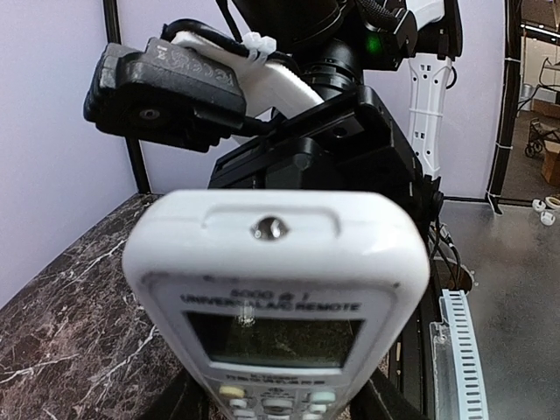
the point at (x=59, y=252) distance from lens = 61.3 centimeters.
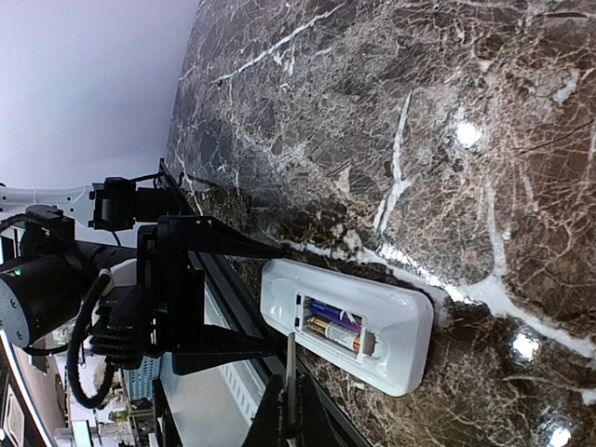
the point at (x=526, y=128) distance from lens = 9.3 centimeters.
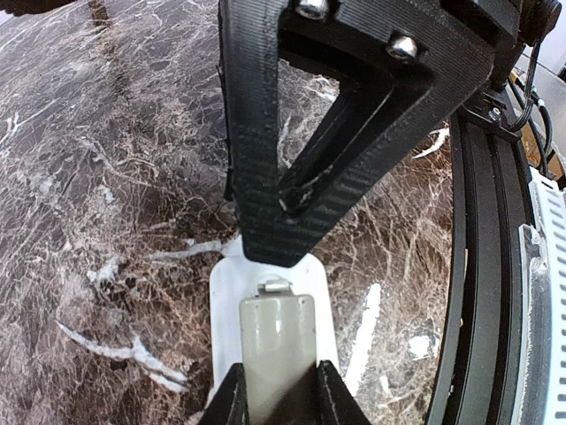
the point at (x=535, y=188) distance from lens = 18.0 centimeters.
